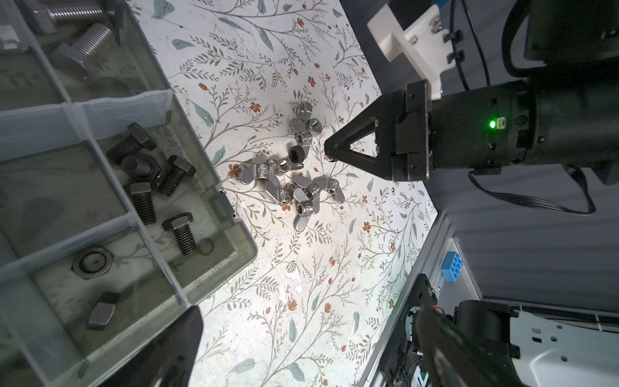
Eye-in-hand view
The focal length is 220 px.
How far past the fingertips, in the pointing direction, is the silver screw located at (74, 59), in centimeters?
13.5 centimeters forward.
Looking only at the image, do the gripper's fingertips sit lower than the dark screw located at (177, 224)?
Yes.
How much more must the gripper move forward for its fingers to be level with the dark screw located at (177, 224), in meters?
About 0.097 meters, forward only.
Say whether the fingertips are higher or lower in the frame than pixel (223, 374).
In the frame, the fingertips appear higher than pixel (223, 374).
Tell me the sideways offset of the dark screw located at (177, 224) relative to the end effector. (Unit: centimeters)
11.2 centimeters to the left, roughly.
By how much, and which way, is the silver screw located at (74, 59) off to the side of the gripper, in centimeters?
Estimate: 18.1 centimeters to the left.
